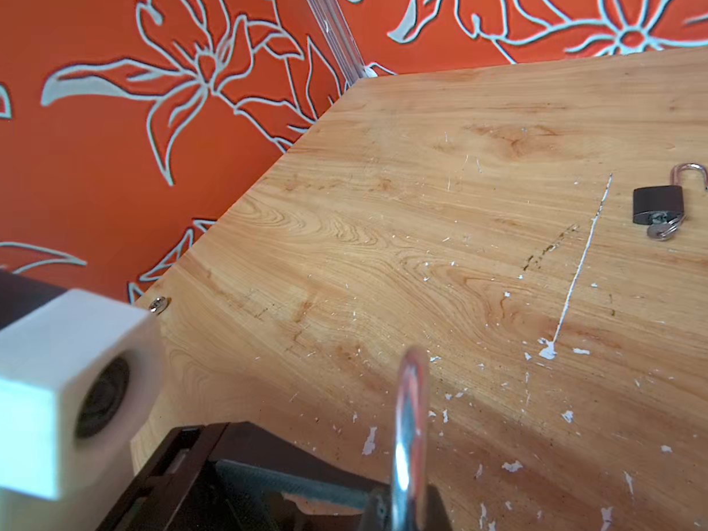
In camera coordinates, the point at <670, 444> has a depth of 182 millimeters.
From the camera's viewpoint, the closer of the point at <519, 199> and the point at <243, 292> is the point at <519, 199>.
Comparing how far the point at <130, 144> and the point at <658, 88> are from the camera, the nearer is the point at <658, 88>.
